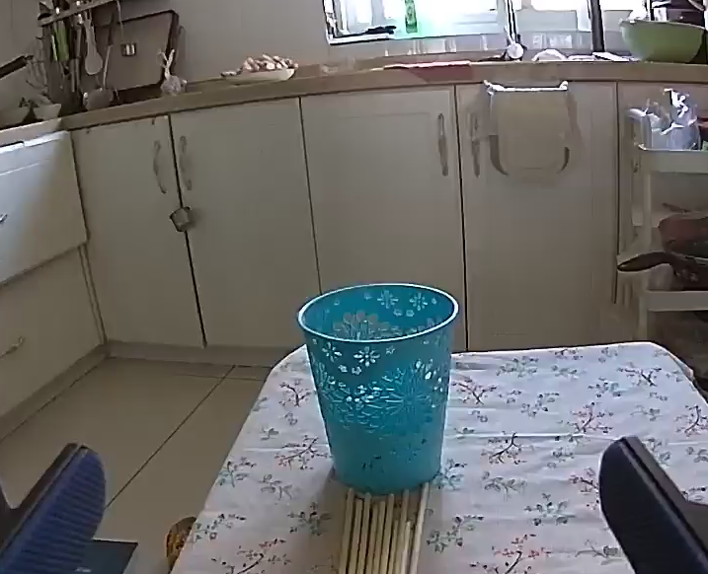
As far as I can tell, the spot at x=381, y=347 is 45.3 centimetres from the camera.
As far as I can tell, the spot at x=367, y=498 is 50.6 centimetres from the camera.
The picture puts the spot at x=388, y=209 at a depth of 143.5 centimetres.
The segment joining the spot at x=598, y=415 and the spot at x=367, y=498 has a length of 25.9 centimetres.
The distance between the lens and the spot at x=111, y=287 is 171.5 centimetres.
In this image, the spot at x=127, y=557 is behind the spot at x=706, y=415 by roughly 45.3 centimetres.
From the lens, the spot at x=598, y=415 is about 58.5 centimetres away.
